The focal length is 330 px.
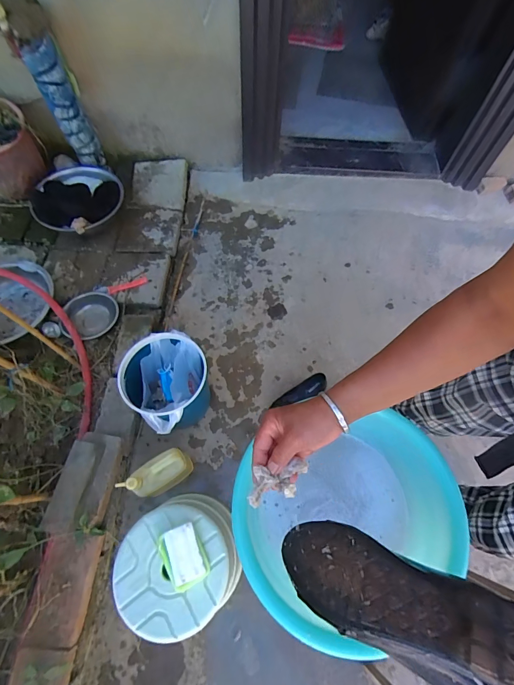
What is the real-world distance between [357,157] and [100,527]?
1.78 meters

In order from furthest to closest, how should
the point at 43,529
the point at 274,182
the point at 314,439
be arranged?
1. the point at 274,182
2. the point at 43,529
3. the point at 314,439

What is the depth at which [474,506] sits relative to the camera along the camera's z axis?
67.3 cm

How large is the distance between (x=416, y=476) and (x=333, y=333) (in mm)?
711

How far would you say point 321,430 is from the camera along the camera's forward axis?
373 mm

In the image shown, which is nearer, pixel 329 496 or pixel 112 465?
pixel 329 496

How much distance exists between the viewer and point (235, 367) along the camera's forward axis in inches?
47.05

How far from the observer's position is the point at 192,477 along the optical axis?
3.444 ft

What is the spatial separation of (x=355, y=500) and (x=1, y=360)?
2.685ft

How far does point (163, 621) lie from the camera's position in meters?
0.69

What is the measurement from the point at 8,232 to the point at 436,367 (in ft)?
5.41

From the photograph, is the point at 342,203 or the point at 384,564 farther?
the point at 342,203

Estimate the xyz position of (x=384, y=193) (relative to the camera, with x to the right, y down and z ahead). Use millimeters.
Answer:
(587, -685, 1531)

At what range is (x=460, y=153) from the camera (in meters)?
1.39

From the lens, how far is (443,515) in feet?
1.87

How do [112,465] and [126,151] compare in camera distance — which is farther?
[126,151]

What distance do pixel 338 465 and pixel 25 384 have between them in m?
0.80

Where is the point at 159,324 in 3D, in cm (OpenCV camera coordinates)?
(-35.3, -6.5, 121.1)

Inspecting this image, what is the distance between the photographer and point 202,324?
1253 mm

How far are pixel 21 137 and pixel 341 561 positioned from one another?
1.63m

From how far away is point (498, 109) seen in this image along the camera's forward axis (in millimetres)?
1238

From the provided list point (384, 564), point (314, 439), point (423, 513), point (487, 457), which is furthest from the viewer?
point (423, 513)

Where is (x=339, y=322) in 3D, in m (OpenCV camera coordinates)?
(0.314, -0.077, 1.271)
